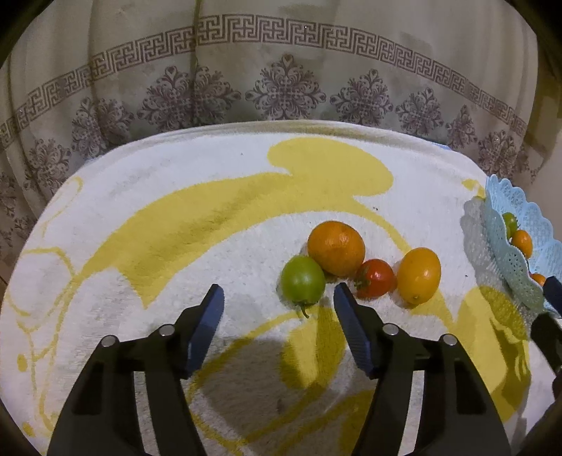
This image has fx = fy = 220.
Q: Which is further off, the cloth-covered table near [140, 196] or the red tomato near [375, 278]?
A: The cloth-covered table
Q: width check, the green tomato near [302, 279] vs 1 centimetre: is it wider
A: Yes
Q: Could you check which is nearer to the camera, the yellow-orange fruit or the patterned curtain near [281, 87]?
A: The yellow-orange fruit
